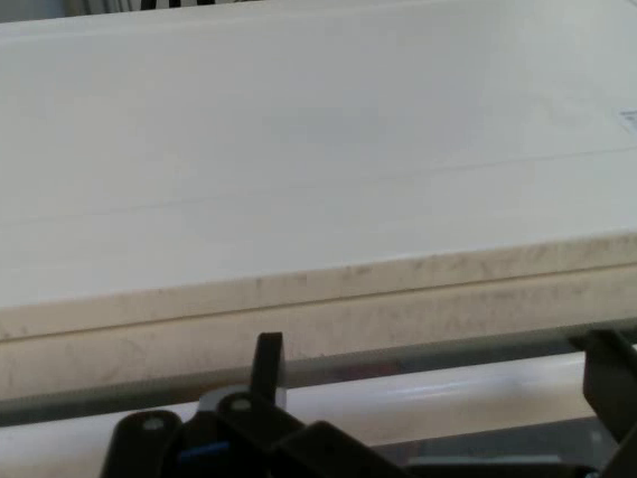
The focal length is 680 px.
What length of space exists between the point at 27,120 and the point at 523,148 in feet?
0.854

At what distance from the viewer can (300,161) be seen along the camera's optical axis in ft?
1.062

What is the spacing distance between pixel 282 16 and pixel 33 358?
31.8 centimetres

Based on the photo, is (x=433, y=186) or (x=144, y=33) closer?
(x=433, y=186)

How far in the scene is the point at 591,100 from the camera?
362 mm

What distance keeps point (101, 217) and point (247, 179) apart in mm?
67

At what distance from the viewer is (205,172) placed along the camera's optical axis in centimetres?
31.9

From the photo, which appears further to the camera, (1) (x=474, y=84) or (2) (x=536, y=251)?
(1) (x=474, y=84)

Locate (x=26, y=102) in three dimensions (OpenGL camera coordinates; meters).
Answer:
(-0.167, 0.078, -0.387)

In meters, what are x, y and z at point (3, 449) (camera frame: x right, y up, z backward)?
(-0.101, -0.068, -0.218)

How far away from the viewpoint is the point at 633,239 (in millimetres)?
275

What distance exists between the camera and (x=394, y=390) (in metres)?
0.240

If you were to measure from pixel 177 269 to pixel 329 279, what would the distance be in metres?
0.059

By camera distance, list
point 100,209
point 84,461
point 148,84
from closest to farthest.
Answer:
point 84,461 → point 100,209 → point 148,84

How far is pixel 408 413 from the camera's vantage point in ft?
0.783

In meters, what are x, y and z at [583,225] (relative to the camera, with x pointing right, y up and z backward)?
(0.107, 0.005, -0.278)

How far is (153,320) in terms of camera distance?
261mm

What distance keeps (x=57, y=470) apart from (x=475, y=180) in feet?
0.667

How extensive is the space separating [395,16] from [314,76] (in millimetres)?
112

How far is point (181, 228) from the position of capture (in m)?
0.284

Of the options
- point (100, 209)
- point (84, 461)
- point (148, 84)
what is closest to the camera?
point (84, 461)

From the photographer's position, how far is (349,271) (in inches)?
10.35

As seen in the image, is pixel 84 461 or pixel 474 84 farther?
pixel 474 84
